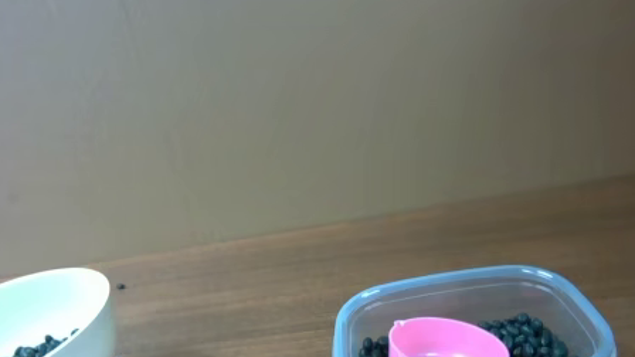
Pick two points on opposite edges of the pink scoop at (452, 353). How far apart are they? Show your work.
Actual span ~ 7.4 cm
Edges: (389, 353), (508, 353)
Span in pixels = 508 - 389 = 119 px
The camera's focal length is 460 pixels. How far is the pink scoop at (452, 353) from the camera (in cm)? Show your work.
Distance from the camera = focal length * actual span / span in pixels = 460 * 7.4 / 119 = 28.6 cm
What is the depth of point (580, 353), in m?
0.28
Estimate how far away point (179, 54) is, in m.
0.54
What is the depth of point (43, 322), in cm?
40.2
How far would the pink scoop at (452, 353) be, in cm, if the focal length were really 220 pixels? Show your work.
Distance from the camera = focal length * actual span / span in pixels = 220 * 7.4 / 119 = 13.7 cm
